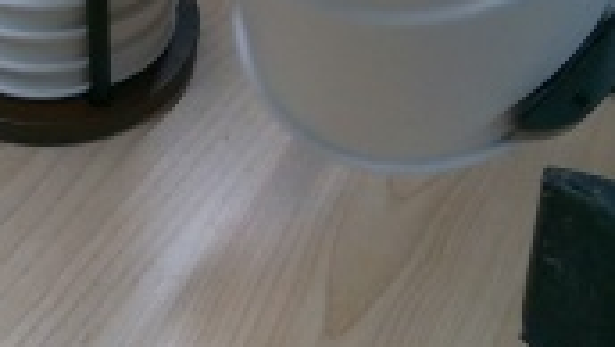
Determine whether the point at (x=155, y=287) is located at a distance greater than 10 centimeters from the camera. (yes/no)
yes
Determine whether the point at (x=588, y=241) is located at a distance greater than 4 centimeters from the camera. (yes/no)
yes
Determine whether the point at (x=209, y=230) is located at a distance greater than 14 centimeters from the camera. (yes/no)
yes
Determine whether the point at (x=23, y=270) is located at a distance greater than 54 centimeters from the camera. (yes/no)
no
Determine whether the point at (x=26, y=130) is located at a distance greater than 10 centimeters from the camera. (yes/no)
yes
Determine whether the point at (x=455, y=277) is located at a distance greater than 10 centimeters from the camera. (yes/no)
yes
